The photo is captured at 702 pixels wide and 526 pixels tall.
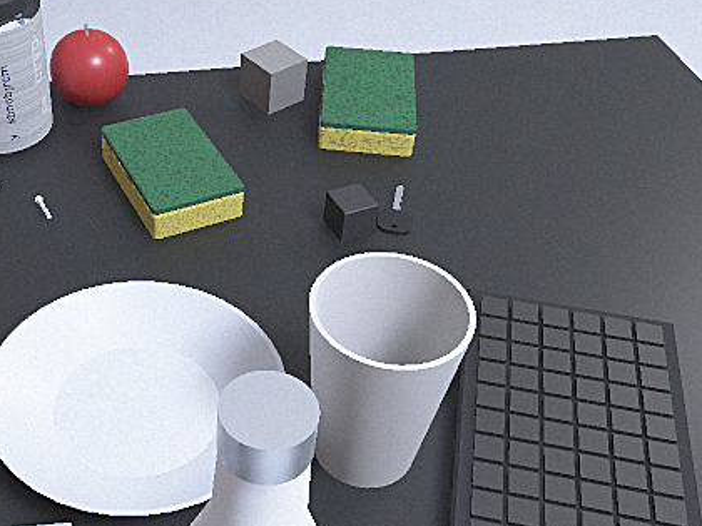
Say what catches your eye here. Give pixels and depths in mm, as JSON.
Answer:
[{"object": "plate", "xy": [121, 394], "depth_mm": 575}, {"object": "sponge", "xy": [368, 102], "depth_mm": 789}, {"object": "cup", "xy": [386, 329], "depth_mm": 557}]

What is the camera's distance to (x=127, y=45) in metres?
2.193

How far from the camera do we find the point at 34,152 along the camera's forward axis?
2.430 ft

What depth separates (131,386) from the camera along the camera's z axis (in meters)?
0.580

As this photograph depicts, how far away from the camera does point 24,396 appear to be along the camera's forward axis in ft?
1.819

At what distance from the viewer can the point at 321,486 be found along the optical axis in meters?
0.551

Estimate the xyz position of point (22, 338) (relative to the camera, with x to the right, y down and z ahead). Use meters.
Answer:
(-0.194, 0.044, 0.575)

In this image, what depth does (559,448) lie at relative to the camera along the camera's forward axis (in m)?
0.574

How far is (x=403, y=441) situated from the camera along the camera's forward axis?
52.4cm

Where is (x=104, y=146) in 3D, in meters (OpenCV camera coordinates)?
(-0.182, -0.087, 0.729)

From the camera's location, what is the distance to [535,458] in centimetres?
56.4
